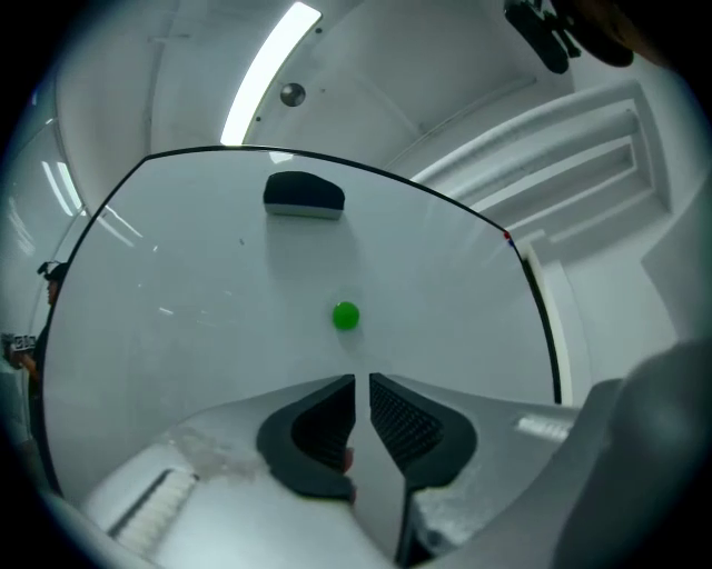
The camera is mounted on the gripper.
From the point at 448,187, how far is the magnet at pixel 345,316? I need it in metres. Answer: 0.786
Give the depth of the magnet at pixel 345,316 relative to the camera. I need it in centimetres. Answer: 17.6
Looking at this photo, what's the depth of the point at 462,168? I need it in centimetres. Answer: 54.8
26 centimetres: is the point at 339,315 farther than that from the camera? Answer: No
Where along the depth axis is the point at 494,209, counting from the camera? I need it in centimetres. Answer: 69.2
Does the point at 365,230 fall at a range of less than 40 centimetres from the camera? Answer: Yes
